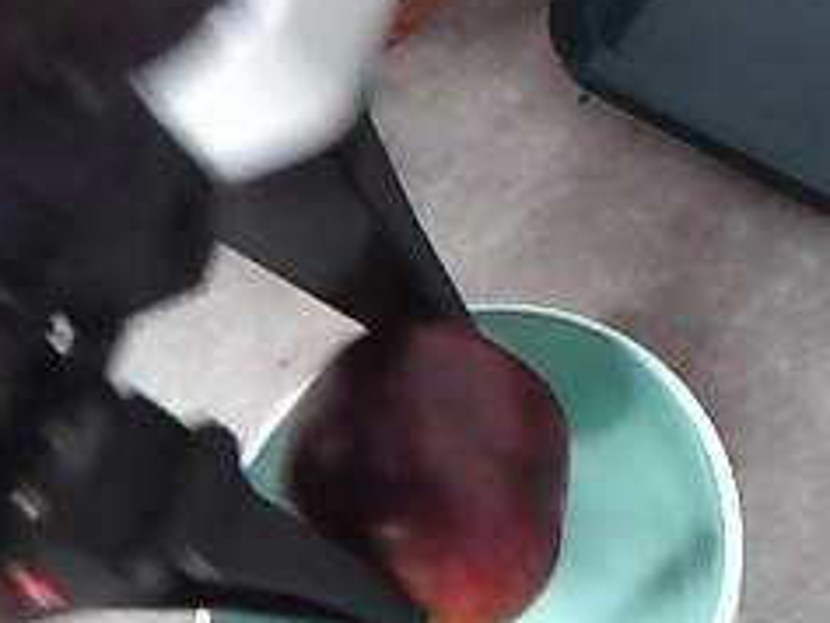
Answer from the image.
Depth to the dark red fruit located at (432, 435), please.
Answer: 10.7 inches
How far should the jaws open to grab the dark red fruit located at (432, 435)?
Answer: 1.9 inches
